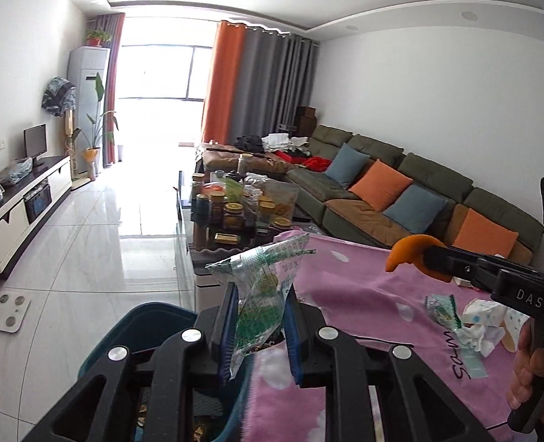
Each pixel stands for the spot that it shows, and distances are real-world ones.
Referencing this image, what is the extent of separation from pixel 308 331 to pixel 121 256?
1625mm

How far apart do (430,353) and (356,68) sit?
342.3 cm

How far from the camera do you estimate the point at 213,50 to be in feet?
9.481

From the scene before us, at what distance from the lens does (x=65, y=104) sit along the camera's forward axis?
1.748 metres

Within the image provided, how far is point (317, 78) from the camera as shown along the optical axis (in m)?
3.502

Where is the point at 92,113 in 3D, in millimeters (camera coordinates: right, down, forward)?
(-2215, -1371, 2234)

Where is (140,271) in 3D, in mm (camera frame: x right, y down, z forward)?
(-779, 298, 1289)

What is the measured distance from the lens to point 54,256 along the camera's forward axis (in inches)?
45.00

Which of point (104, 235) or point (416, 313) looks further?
point (104, 235)

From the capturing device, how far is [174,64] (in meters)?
3.109

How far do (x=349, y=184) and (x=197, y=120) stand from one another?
2848 mm

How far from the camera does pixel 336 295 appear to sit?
31.3 cm

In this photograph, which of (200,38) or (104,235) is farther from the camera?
(200,38)

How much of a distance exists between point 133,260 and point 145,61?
11.124 feet

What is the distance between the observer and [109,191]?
2223mm

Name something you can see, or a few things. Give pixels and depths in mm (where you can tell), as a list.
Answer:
- pink flowered tablecloth [366,287]: 337 mm
- white scale [8,310]
- green sofa [436,176]: 1644 mm
- peel [406,249]: 158 mm
- teal trash bin [143,327]: 292 mm

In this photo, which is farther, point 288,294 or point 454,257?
point 454,257

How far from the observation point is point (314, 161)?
104.34 inches
